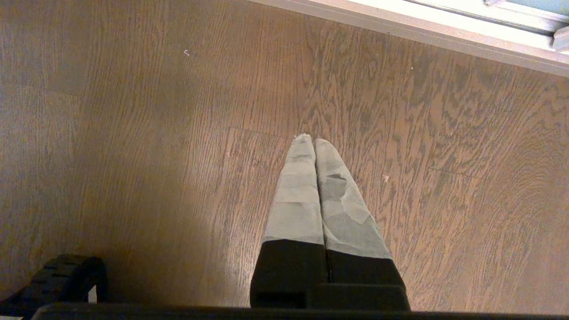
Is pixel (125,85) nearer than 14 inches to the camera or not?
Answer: no
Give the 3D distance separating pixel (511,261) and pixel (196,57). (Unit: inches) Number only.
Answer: 29.8
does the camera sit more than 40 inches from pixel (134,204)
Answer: no
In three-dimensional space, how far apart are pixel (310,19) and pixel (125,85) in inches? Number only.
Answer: 13.9
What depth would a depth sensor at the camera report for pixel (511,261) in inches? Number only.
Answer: 23.7
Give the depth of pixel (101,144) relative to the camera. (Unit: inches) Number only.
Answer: 20.8
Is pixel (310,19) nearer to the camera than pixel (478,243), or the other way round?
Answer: pixel (310,19)
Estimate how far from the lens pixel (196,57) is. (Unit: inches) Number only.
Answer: 20.1
